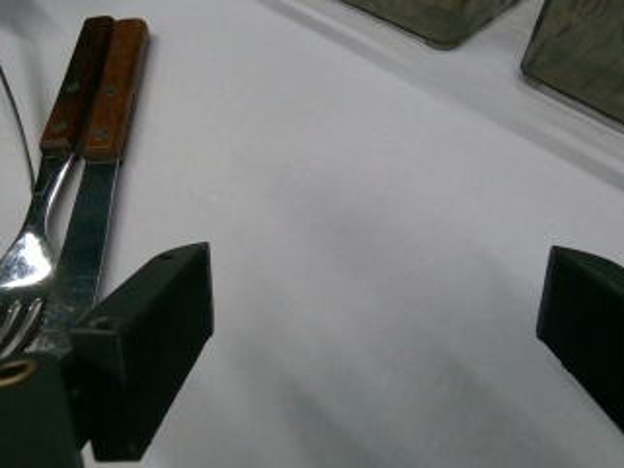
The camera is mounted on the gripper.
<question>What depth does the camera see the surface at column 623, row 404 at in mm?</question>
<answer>About 69 mm.</answer>
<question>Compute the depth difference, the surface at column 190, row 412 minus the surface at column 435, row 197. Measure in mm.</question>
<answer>About -37 mm.</answer>
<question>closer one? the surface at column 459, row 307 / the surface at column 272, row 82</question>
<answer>The surface at column 459, row 307.</answer>
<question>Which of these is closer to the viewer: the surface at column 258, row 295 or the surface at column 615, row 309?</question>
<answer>The surface at column 615, row 309.</answer>
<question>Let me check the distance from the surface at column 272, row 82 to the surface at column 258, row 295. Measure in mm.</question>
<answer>About 111 mm.</answer>
